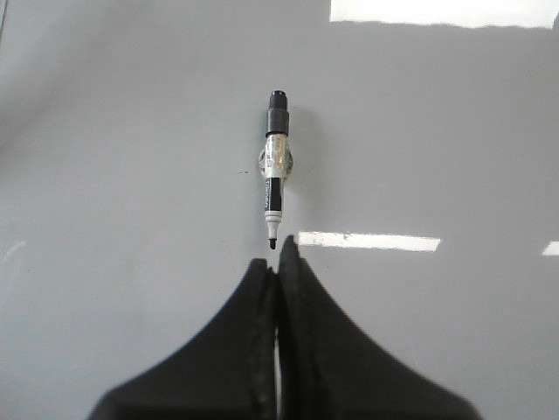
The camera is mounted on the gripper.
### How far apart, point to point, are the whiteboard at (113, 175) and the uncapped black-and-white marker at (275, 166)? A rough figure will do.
142 mm.

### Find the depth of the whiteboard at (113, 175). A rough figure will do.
375 mm.

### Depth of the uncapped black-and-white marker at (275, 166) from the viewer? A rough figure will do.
351 mm.

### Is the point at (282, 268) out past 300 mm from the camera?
No.

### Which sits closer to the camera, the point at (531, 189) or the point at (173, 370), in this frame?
The point at (173, 370).

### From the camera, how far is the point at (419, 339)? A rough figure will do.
358 mm.

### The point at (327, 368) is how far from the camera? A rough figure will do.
64 mm.

